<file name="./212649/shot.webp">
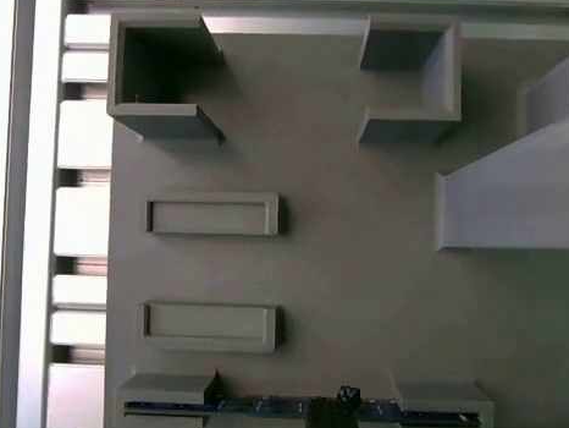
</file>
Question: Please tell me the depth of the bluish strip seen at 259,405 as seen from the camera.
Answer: Around 19.0 centimetres.

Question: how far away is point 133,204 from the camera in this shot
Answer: 21.3 centimetres from the camera.

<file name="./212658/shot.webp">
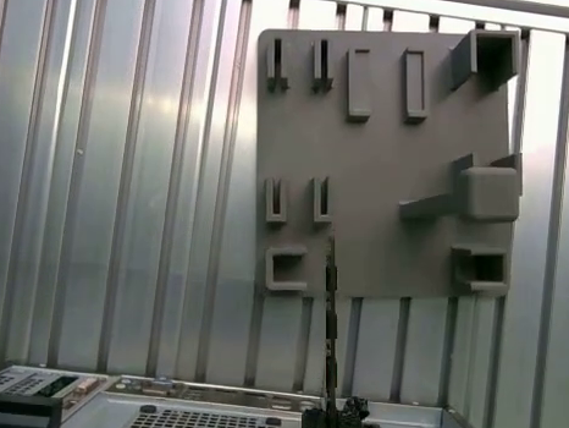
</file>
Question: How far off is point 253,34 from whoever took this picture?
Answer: I'd estimate 40.2 centimetres.

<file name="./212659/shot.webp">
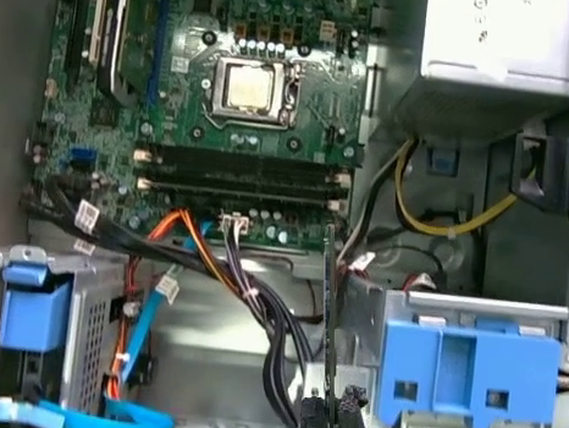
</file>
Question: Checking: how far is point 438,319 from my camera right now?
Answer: 22.4 centimetres.

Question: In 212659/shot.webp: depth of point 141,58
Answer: The camera is 34.2 centimetres from point 141,58.

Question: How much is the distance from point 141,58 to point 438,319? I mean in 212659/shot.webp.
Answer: I get 26.2 centimetres.

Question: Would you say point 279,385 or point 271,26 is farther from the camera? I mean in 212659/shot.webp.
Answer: I think point 271,26.

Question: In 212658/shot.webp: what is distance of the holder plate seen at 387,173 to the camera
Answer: It's 38.9 centimetres away.

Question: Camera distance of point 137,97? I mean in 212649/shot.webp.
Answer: Maybe 18.7 centimetres.

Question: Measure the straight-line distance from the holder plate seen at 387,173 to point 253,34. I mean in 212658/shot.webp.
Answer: ~15.8 centimetres

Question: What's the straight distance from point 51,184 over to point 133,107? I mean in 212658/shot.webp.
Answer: About 9.0 centimetres.

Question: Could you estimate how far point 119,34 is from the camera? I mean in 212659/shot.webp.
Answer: The depth is 30.9 centimetres.

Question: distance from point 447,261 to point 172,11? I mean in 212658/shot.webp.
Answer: Close to 30.2 centimetres.

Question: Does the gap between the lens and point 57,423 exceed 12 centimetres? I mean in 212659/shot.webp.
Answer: Yes

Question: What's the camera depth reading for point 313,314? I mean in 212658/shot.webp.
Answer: The camera is 38.9 centimetres from point 313,314.

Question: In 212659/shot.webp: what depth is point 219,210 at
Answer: 36.6 centimetres or so.

